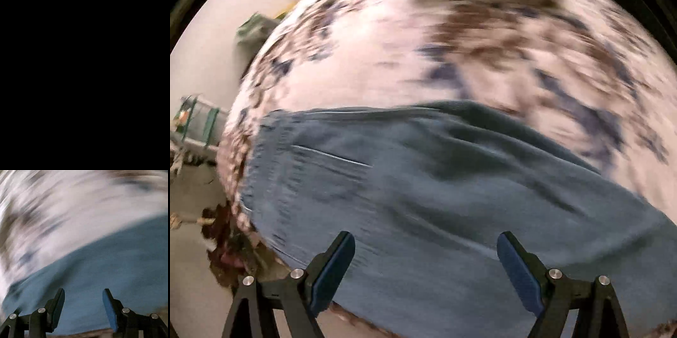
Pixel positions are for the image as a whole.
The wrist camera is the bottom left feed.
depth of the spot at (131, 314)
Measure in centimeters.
6.2cm
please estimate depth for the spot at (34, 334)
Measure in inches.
1.7in
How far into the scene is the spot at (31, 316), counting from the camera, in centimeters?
6.1cm
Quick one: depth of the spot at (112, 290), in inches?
6.0in
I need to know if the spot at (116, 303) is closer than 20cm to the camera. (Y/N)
Y
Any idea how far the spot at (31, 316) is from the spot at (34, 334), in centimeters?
2.0cm
